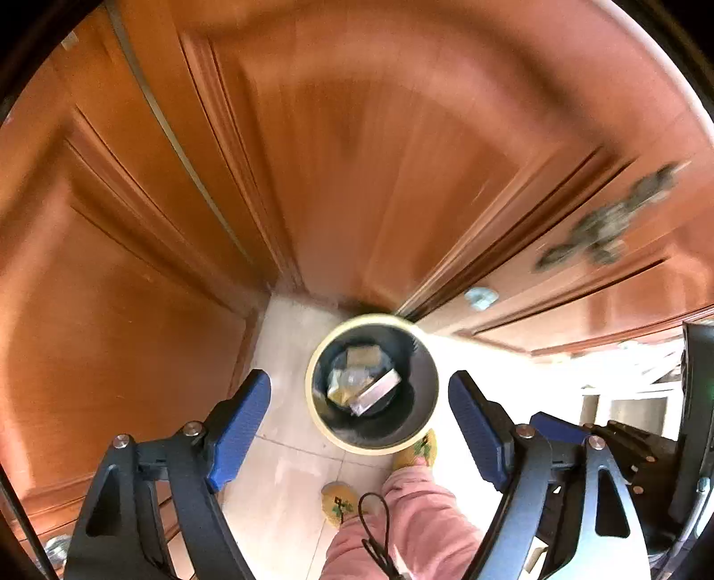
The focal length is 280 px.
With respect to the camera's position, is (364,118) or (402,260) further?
(402,260)

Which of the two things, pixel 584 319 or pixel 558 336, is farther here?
pixel 558 336

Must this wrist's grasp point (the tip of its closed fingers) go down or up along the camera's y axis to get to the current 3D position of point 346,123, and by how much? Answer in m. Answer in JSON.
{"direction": "up", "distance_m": 0.154}

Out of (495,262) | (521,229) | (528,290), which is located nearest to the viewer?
(521,229)

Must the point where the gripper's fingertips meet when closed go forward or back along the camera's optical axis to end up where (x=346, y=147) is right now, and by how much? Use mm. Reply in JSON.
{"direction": "forward", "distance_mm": 48}

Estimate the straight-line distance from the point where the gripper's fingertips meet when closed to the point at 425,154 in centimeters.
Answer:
14.8

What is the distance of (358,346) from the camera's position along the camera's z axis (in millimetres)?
585

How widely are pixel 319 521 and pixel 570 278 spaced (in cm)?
74.3

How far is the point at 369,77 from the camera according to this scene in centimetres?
11.6

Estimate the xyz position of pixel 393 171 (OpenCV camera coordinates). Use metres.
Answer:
(0.029, -0.100, 0.192)

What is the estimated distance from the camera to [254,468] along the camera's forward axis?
556 mm

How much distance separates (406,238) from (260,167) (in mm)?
159

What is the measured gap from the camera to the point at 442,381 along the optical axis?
0.467 metres

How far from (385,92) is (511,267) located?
20.9cm

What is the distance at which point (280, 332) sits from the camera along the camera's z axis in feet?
2.105

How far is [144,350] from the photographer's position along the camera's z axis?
190mm

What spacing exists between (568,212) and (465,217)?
0.295 ft

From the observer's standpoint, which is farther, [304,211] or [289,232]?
[289,232]

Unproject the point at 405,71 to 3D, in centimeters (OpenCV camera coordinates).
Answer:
(2.7, -12.2, 10.6)

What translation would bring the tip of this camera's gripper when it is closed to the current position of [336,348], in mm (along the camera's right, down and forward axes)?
(-35, 49, 371)

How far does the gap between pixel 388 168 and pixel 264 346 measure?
1.778ft

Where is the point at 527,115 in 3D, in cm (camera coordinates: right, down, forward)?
(9.5, -10.3, 10.3)

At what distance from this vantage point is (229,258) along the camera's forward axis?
0.325 meters

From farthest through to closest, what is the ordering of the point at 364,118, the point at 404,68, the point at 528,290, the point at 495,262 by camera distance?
the point at 528,290 > the point at 495,262 > the point at 364,118 > the point at 404,68

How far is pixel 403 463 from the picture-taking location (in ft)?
1.942

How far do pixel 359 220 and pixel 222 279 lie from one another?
0.625ft

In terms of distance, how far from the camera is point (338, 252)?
1.152 feet
